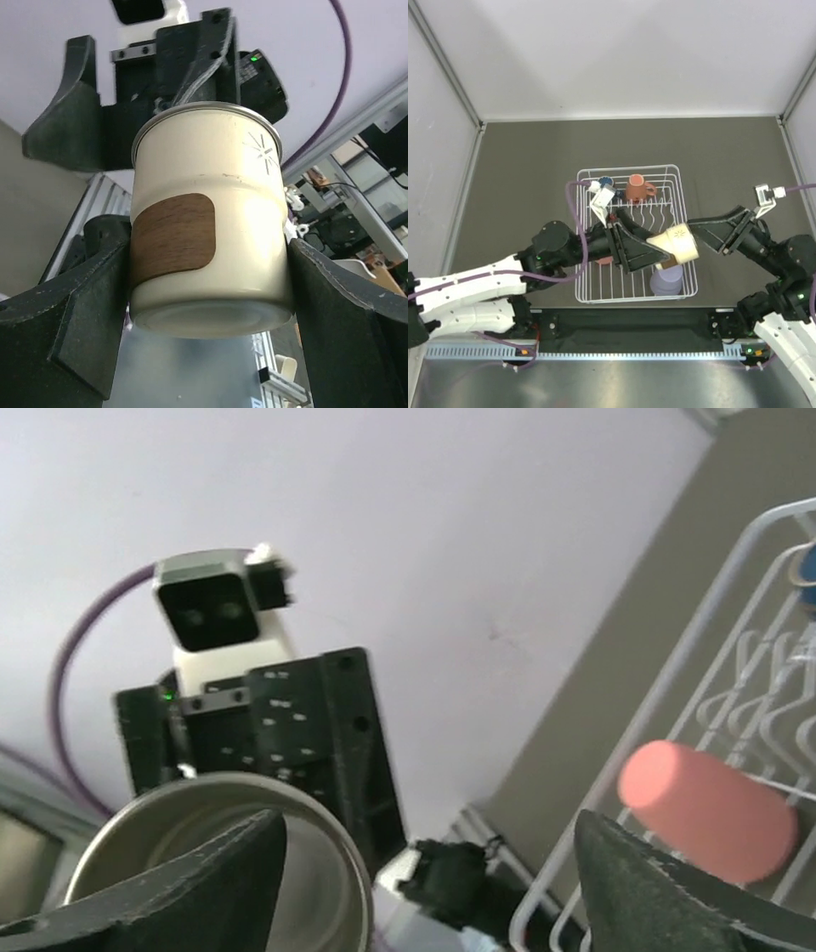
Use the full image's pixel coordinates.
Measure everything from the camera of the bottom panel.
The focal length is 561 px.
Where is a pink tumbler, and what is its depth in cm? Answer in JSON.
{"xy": [707, 812], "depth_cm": 36.8}
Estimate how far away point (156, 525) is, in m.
0.757
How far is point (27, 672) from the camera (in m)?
0.764
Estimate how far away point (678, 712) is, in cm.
59.0
